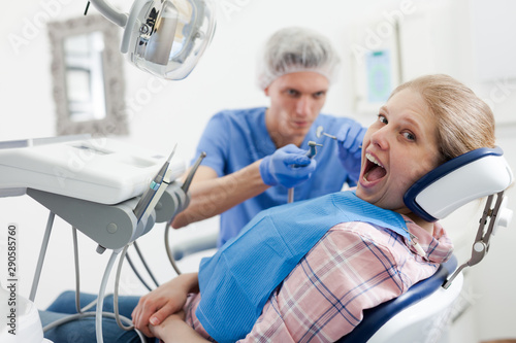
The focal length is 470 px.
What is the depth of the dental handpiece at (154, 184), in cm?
73.7
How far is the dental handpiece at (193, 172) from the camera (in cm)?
103.5
